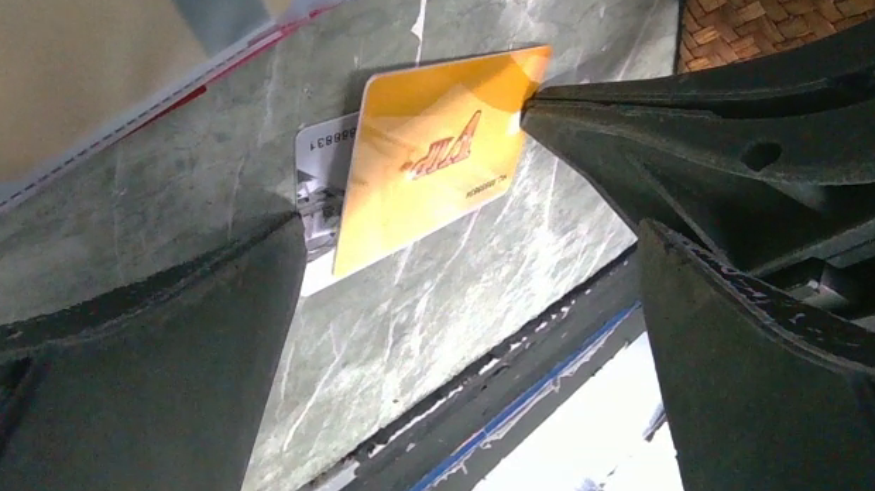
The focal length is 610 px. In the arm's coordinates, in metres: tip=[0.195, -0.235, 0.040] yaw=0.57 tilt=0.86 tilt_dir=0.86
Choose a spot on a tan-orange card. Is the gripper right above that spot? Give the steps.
Tan-orange card: at (438, 147)
Going straight down, the gripper lands at: (384, 173)
Gap right in the image ≈ 0.020 m
Gap up in the image ≈ -0.002 m
Image right, in the arm's axes = (cos(yaw), sin(yaw)) = (cos(0.57), sin(0.57)) = (0.842, 0.540)
Image up, in the arm's axes = (-sin(yaw), cos(yaw)) = (-0.540, 0.842)
Move = gap right × image right + gap up × image up = 0.020 × (0.842, 0.540) + (-0.002) × (-0.540, 0.842) = (0.018, 0.009) m
Target = tip + move = (0.195, -0.235) + (0.018, 0.009) = (0.213, -0.226) m
Length of the move = √(0.018² + 0.009²) = 0.02012 m
Lined up (within 0.02 m)? 0.02012 ≥ 0.02, so no
